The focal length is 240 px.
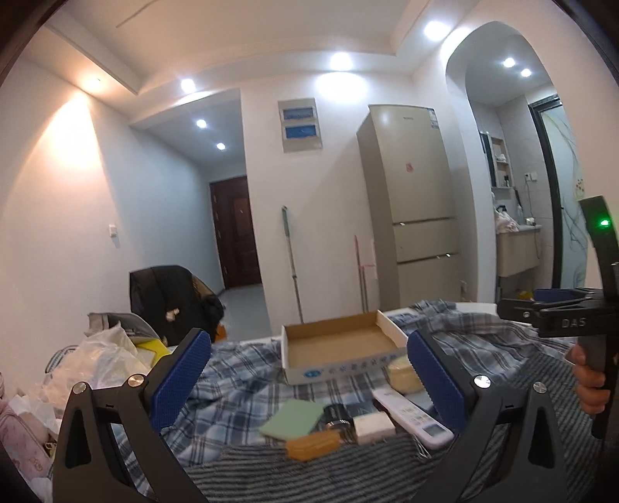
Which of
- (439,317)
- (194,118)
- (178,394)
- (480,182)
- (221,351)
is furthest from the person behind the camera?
(194,118)

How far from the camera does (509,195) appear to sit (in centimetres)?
190.9

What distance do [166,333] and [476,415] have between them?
1670 millimetres

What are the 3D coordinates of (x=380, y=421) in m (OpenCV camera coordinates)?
(0.089, 0.200, 0.240)

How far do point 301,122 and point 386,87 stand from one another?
0.939 meters

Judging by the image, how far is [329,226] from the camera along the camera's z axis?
1.875 m

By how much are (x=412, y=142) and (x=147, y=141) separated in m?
2.774

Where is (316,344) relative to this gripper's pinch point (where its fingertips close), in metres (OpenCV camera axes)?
(0.017, 0.153, 0.387)

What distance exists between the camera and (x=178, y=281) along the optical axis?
4.602 ft

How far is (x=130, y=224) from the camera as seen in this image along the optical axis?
180.6 centimetres

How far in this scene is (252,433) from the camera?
270 millimetres

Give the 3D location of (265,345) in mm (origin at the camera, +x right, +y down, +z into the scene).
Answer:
(-102, 198, 528)

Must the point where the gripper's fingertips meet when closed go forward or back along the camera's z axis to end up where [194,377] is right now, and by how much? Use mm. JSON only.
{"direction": "back", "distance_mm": 48}

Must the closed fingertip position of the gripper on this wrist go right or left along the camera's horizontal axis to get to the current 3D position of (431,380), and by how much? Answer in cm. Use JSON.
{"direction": "right", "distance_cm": 4.9}

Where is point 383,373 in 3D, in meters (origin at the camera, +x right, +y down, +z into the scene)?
(0.130, 0.196, 0.371)

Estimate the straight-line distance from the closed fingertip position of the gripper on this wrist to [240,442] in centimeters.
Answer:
26.5

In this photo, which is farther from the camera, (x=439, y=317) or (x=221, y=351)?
(x=221, y=351)

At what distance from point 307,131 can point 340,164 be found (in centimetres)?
39.6

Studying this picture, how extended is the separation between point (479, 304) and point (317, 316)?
1480 mm

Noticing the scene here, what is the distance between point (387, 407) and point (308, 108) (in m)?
2.110

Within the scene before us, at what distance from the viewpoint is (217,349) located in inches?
20.90

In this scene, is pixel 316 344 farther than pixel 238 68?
No

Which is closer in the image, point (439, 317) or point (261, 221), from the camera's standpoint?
point (439, 317)

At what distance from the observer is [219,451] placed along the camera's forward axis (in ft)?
0.718

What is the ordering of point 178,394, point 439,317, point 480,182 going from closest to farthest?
point 178,394 < point 439,317 < point 480,182

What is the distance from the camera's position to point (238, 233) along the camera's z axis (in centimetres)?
441.0

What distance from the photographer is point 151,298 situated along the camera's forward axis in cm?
128.4
